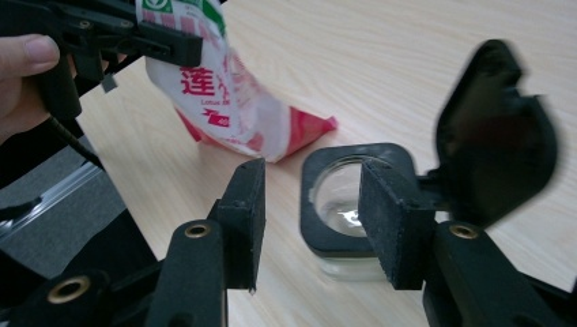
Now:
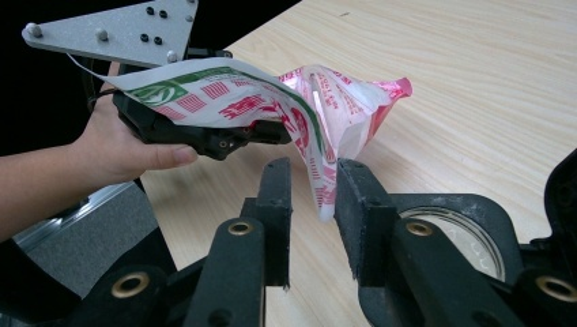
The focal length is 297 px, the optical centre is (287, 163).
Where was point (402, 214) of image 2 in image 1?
[334, 163]
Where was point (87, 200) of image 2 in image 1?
[40, 199]
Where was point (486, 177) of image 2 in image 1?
[411, 137]
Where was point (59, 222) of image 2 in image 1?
[10, 224]
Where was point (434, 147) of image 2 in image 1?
[371, 115]
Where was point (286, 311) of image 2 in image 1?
hidden
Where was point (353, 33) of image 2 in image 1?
[300, 16]
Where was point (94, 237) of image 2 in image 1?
[53, 237]
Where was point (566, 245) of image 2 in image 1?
[446, 171]
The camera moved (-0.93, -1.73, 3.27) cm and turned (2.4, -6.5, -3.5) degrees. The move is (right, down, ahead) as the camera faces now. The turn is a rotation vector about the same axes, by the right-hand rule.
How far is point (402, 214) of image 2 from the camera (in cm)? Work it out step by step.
Match in image 1: (334, 163)
Lens distortion: small
Corrected for the turn = (334, 163) rotated by (-2.4, 6.5, 3.5) degrees = (369, 180)
Disparity in y = 180 − 214 = -34 px
Pixels from centre = 180 − 163 = 17 px
Depth = (focal length × move down − pixels from centre × move ahead) ÷ disparity = (297 × (-1.73) − 17 × 3.27) ÷ (-34) = (-513.81 − 55.59) ÷ (-34) = -569.4 ÷ (-34) = 16.7 cm
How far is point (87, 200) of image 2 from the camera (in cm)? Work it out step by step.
Match in image 1: (40, 199)
Lens distortion: small
Corrected for the turn = (40, 199) rotated by (-2.4, 6.5, 3.5) degrees = (89, 195)
Disparity in y = 195 − 200 = -5 px, too small to triangulate
Depth ≈ 127.5 cm
